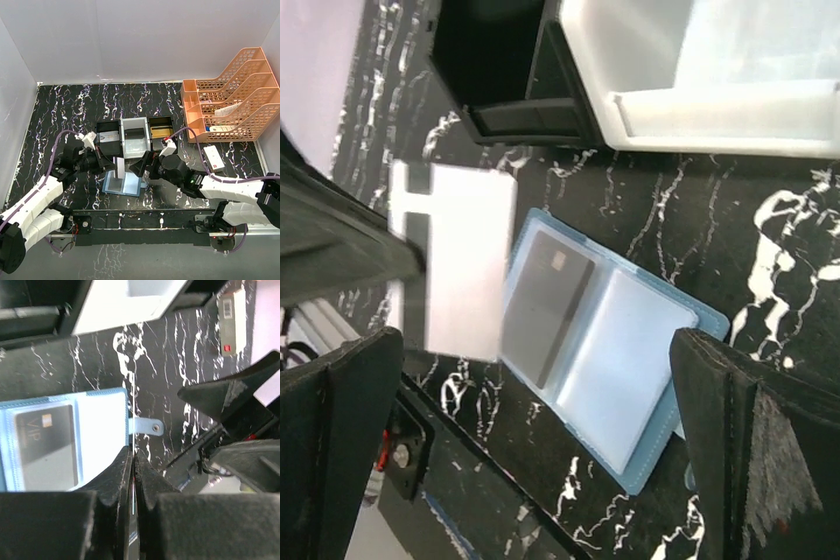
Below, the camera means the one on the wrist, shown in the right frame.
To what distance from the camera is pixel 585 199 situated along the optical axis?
11.06 inches

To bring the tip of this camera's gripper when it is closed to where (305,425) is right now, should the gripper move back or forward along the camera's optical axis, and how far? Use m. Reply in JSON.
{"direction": "back", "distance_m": 0.061}

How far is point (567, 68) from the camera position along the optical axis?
8.34 inches

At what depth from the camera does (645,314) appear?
9.25 inches

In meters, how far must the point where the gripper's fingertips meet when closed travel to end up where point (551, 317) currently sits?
0.129

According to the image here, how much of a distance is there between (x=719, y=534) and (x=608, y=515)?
157mm

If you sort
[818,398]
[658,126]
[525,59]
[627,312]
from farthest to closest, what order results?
[525,59], [627,312], [658,126], [818,398]

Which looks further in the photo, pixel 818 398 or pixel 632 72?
pixel 632 72

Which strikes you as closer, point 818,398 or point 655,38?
point 818,398

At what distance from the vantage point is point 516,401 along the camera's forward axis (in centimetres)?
30.8

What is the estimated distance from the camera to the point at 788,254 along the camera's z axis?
19.6cm

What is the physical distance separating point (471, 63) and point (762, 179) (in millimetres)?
194

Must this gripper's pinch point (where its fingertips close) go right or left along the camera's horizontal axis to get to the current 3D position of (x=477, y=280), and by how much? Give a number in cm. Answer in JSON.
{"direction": "left", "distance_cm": 2.8}

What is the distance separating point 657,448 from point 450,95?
24.1 centimetres

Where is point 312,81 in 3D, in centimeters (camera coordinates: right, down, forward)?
(-30.9, -24.8, 56.9)

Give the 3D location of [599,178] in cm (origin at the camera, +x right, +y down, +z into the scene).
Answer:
(2.4, -6.1, 27.4)

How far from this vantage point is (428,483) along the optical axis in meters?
0.376

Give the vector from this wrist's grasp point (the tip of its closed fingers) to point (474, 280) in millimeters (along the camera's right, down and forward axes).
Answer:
(-30, -18, 54)

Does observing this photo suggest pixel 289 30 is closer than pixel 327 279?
No

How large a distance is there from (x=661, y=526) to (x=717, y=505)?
0.136 metres

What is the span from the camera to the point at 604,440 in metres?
0.245

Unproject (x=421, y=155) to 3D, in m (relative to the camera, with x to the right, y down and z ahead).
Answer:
(-0.129, -0.116, 0.429)

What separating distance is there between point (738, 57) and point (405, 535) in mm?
427

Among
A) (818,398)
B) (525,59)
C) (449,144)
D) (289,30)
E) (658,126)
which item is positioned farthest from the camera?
(289,30)

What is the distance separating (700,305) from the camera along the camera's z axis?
22.0 cm

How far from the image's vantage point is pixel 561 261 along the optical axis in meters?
0.276

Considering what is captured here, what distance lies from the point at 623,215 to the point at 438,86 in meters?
0.259
